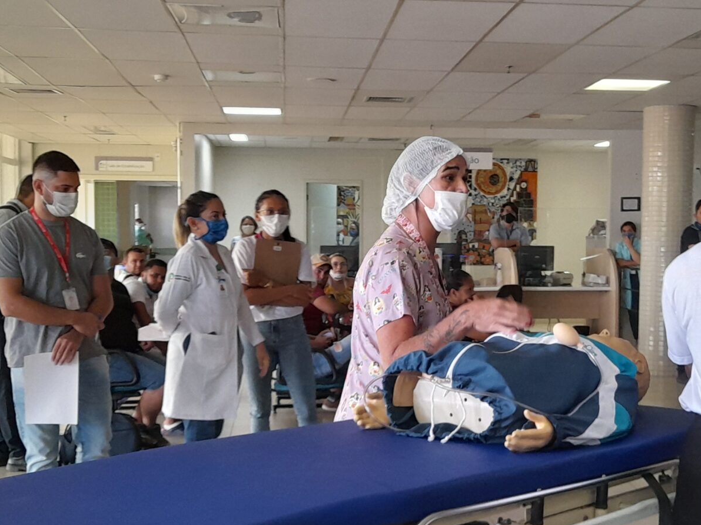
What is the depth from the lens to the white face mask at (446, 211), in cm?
287.0
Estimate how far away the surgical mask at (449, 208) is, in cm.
287.0
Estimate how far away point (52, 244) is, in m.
4.245
